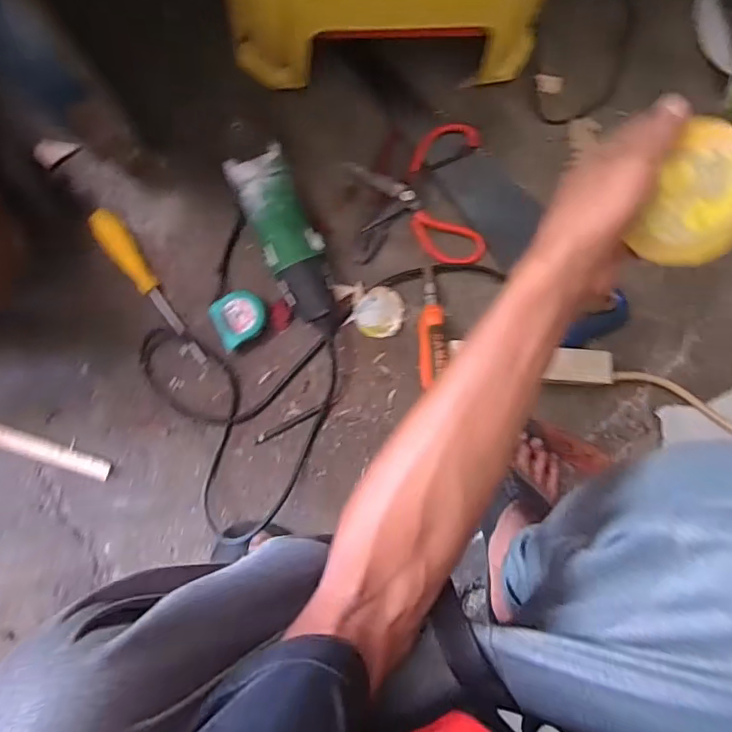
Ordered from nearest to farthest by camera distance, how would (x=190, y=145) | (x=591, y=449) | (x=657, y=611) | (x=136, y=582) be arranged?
(x=657, y=611)
(x=136, y=582)
(x=190, y=145)
(x=591, y=449)

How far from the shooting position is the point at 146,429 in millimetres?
626

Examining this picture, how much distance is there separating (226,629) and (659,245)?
0.36 meters

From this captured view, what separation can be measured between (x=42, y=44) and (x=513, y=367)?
17.30 inches

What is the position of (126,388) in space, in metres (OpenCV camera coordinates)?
(-0.275, 0.023, 0.620)

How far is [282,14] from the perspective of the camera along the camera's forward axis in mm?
510

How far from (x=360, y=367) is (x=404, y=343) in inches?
2.47

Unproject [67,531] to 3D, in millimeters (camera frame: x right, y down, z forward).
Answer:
(-332, 181, 620)

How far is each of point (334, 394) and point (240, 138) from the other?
1.097 feet

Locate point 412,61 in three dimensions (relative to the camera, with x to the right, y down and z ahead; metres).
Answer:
(0.060, -0.386, 0.624)

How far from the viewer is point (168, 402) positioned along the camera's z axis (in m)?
0.63

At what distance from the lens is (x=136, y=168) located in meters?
0.64

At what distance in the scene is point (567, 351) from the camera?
2.042 ft

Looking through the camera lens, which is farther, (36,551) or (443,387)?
(36,551)

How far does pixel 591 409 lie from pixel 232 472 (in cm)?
45.9

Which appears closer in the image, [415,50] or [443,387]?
[443,387]

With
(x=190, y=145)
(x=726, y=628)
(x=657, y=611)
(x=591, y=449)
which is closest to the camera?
(x=726, y=628)

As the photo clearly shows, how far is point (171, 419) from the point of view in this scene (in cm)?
62.9

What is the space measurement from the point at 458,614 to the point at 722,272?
616mm

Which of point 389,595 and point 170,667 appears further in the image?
point 389,595

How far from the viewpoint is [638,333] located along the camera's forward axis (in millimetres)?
667

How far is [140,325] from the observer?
2.023 feet

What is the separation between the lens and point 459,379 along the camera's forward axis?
0.33m
